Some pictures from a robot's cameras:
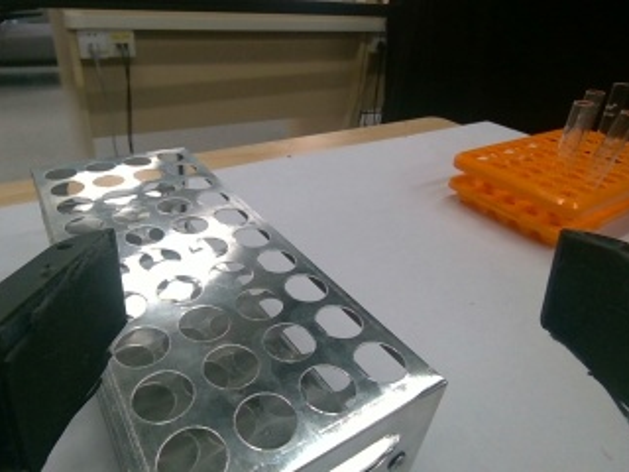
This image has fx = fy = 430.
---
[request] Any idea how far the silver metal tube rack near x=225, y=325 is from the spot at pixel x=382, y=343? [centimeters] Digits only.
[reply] 6.0
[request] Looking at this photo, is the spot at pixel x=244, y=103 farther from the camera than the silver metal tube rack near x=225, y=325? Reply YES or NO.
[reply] YES.
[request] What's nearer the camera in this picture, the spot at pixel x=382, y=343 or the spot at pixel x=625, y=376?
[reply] spot at pixel x=625, y=376
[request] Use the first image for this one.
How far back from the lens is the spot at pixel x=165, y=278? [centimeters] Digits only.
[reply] 17.9
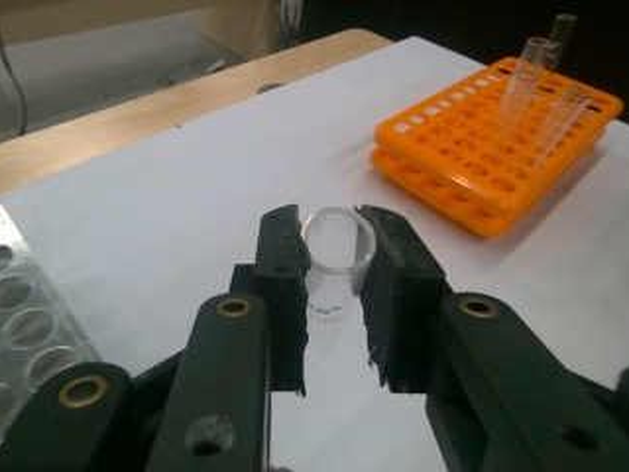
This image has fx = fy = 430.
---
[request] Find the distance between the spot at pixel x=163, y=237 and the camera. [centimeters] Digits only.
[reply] 30.2
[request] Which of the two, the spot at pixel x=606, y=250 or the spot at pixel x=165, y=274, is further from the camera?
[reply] spot at pixel x=606, y=250
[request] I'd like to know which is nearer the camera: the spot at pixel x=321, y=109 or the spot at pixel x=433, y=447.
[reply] spot at pixel x=433, y=447
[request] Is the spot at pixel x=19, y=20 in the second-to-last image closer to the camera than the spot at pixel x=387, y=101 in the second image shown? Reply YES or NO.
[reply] NO.
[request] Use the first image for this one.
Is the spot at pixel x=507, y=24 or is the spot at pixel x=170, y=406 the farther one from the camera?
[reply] spot at pixel x=507, y=24
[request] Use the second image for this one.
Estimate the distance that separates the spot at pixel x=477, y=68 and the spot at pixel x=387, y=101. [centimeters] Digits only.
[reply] 16.7
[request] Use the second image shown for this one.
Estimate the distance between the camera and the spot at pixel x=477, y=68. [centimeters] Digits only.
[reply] 56.1
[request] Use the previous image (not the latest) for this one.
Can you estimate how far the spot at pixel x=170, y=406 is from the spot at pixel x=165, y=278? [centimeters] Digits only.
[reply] 6.5
